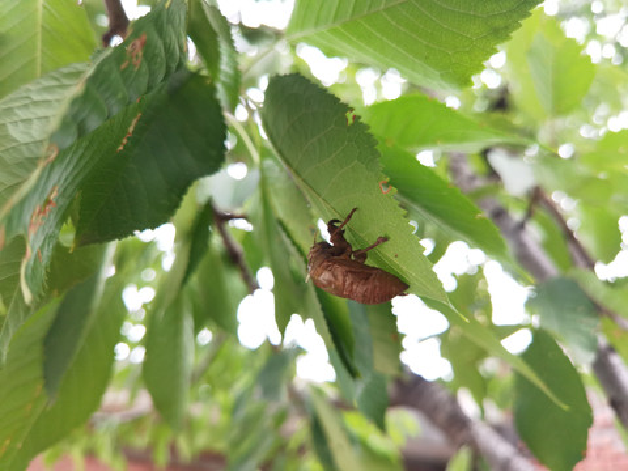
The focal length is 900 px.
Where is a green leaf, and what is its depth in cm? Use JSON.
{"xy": [174, 325], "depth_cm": 34.5}
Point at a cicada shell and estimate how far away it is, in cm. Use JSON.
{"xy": [351, 270], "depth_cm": 25.7}
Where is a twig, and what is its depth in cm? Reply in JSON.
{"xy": [234, 247], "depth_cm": 37.0}
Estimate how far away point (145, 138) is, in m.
0.260
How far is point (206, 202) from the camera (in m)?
0.313
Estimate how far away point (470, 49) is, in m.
0.250
